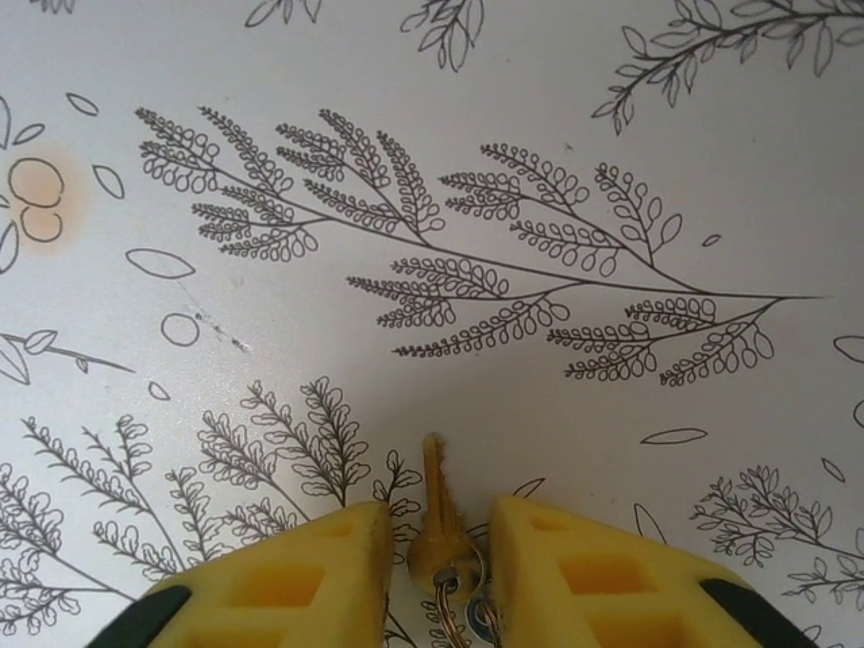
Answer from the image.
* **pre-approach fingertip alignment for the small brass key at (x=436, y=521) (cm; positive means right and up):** (-0.1, +0.2)
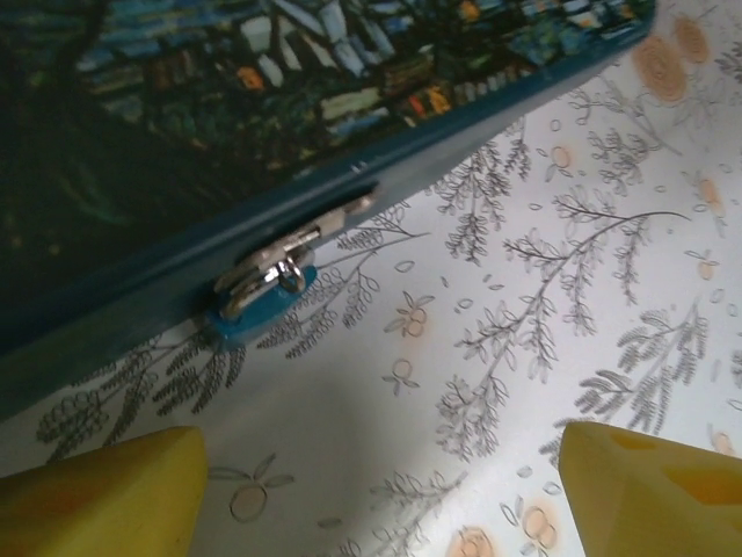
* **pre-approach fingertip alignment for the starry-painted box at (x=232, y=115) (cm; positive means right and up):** (-1.6, +6.7)
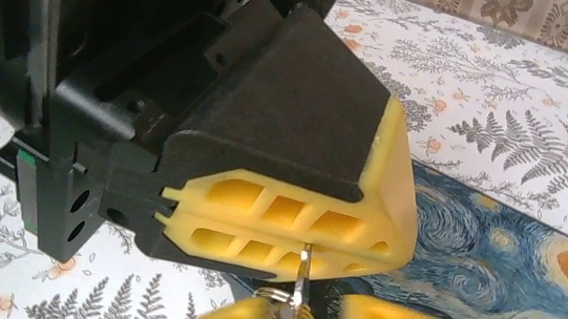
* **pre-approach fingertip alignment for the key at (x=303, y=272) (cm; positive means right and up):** (+0.0, +0.5)
